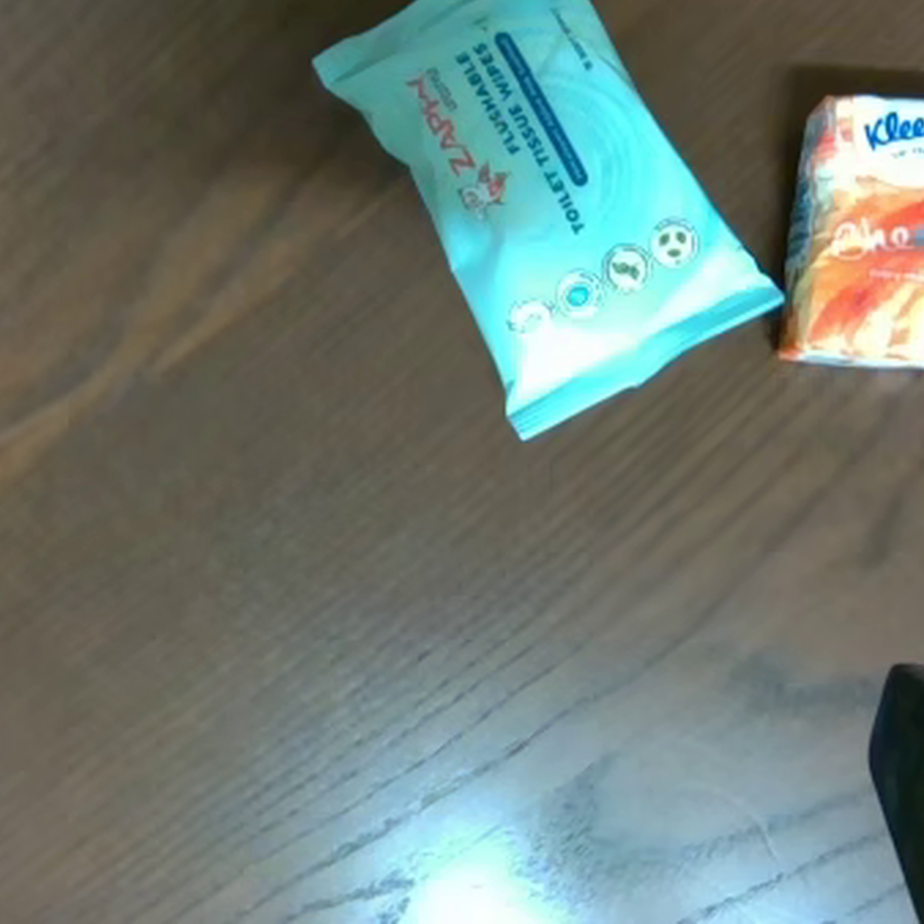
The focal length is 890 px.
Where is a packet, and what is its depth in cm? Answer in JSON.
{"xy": [914, 162], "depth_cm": 23.9}
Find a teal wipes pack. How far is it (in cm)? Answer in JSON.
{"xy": [610, 277], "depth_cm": 25.1}
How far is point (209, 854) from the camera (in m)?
0.284
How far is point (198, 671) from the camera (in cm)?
28.6
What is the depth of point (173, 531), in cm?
28.8
